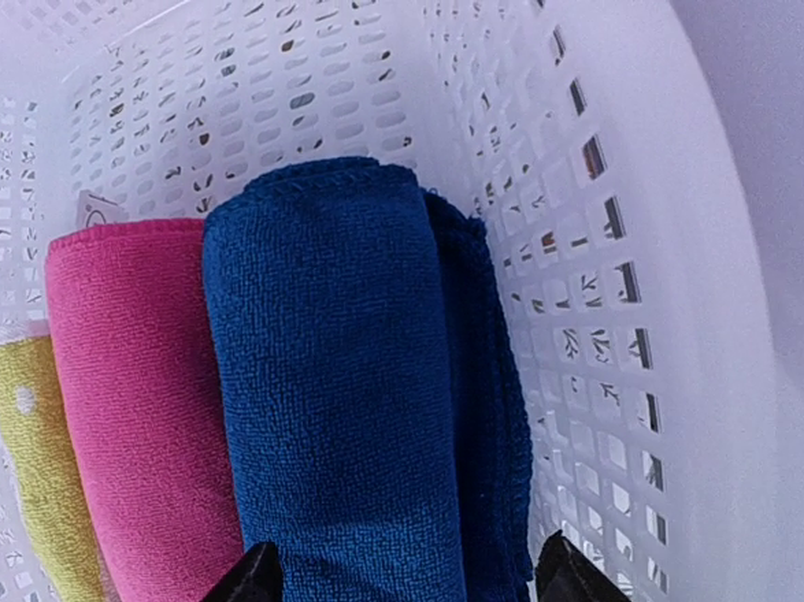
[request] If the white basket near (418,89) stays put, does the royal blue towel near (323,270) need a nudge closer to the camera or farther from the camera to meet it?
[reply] farther
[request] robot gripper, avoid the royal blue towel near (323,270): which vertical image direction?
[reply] down
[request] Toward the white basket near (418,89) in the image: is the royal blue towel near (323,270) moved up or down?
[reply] up
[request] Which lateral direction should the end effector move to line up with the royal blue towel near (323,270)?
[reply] left
